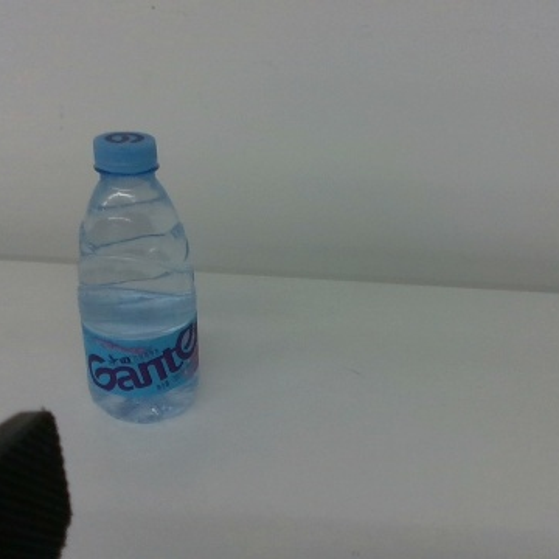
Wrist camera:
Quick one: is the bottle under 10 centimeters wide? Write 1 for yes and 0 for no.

1

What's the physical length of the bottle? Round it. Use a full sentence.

The longest measurement of the bottle is around 17 centimeters.

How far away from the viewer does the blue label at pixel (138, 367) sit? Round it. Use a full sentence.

The blue label at pixel (138, 367) lies at roughly 41 centimeters from the camera.

